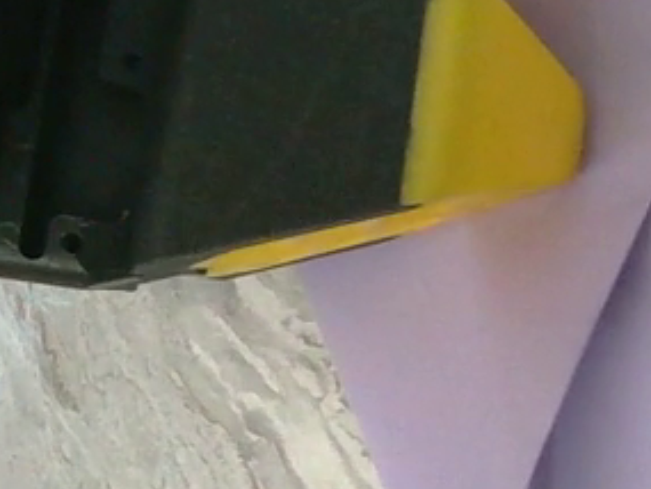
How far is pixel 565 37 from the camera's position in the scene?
14.9cm

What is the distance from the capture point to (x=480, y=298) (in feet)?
0.527

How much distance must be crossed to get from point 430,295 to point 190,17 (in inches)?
2.99

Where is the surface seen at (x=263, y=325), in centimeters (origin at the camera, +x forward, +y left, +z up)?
(20.1, 1.4, -1.8)

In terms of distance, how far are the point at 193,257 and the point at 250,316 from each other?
9.2cm

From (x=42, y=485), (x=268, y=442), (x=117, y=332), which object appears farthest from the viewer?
(x=42, y=485)

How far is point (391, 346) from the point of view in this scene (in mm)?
175

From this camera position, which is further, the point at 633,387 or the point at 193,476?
the point at 193,476

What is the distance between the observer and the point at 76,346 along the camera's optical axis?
256 millimetres

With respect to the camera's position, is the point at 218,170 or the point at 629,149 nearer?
the point at 218,170

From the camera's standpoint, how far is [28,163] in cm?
11.9

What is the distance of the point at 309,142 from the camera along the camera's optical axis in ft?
0.376

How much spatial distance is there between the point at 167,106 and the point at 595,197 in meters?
0.072

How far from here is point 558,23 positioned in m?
0.150

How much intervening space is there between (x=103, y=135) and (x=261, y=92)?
0.080 feet

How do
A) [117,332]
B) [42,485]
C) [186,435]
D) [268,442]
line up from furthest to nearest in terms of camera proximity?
[42,485]
[117,332]
[186,435]
[268,442]

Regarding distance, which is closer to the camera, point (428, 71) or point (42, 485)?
point (428, 71)

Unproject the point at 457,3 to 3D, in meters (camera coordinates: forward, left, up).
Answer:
(0.117, -0.017, 0.032)

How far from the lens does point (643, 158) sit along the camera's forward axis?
13.9cm

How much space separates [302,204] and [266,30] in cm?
2.3

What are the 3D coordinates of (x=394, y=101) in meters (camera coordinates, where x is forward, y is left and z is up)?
(0.115, -0.009, 0.018)

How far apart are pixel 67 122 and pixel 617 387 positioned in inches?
3.68

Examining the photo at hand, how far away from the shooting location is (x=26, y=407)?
27.6 centimetres
